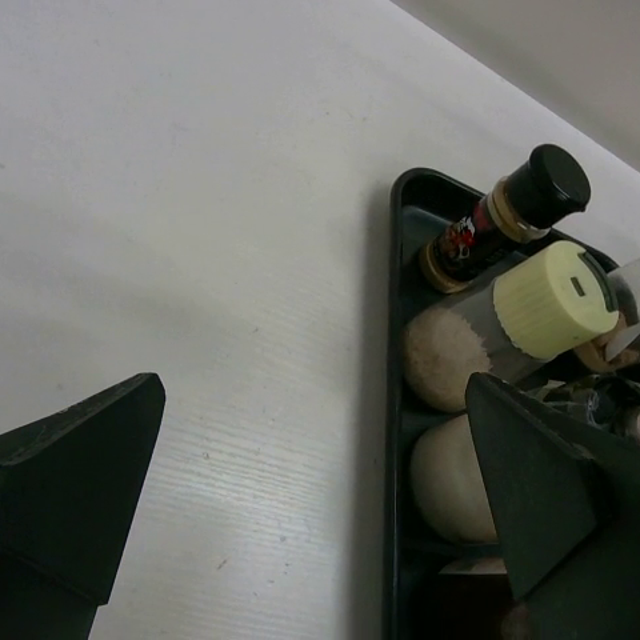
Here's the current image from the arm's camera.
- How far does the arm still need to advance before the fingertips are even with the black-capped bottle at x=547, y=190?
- Around 13.8 centimetres
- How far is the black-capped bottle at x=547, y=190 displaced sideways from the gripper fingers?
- Right by 11.6 centimetres
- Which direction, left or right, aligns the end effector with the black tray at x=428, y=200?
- Right
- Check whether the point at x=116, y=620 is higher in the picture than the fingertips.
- No
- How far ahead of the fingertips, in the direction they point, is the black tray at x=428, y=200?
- Around 21.7 centimetres
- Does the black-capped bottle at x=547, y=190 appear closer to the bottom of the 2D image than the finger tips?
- No
